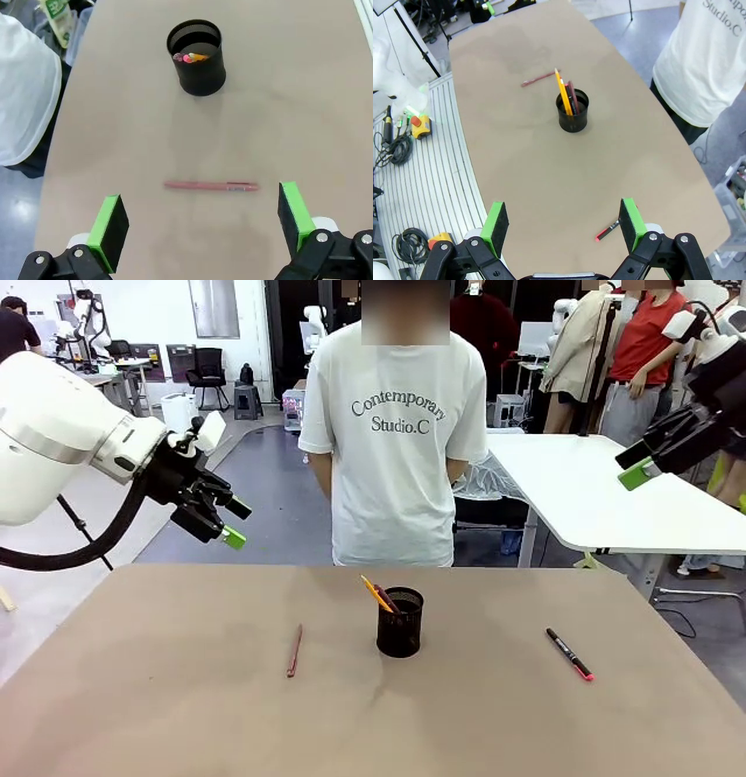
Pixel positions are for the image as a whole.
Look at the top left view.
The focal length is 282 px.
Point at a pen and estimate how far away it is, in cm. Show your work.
Position in the image: (211, 186)
Endpoints: (165, 185), (258, 187)
Span in pixels = √((258 - 165)² + (187 - 185)²) = 93 px
True span ≈ 14.1 cm
Depth = focal length · true span / span in pixels = 282 · 14.1 / 93 = 42.8 cm
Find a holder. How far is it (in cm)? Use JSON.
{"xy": [197, 60], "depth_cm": 38.4}
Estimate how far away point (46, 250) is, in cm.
40.5
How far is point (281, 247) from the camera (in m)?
0.363
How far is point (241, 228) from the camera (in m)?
0.384
